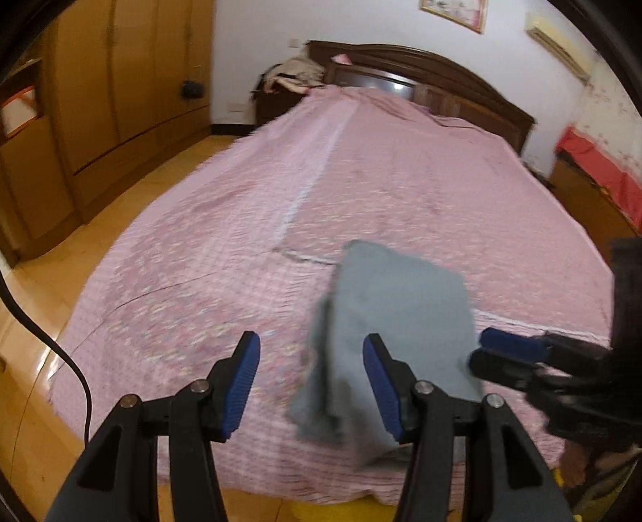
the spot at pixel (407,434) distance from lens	0.06 m
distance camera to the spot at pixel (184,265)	0.24 m
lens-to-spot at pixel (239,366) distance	0.08 m
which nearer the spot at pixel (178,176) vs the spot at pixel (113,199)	the spot at pixel (113,199)
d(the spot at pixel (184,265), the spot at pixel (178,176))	1.67 m
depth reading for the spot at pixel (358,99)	1.41 m
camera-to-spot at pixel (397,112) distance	1.37 m
